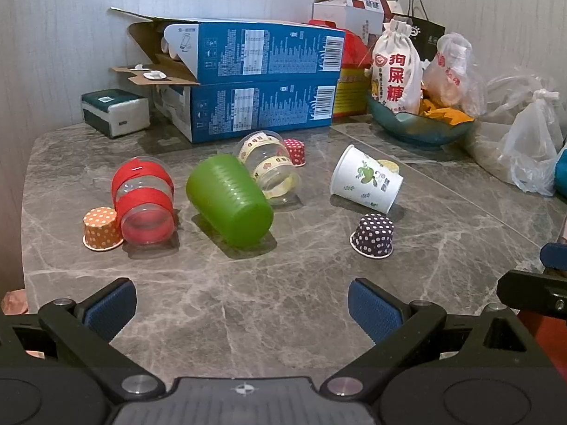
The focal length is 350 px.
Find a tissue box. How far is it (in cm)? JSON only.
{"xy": [116, 112], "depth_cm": 55.7}
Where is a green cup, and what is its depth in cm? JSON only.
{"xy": [222, 188], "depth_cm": 33.0}
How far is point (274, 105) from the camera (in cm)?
58.7
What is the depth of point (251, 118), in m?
0.58
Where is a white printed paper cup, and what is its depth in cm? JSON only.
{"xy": [361, 180], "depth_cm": 38.4}
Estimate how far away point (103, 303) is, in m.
0.11
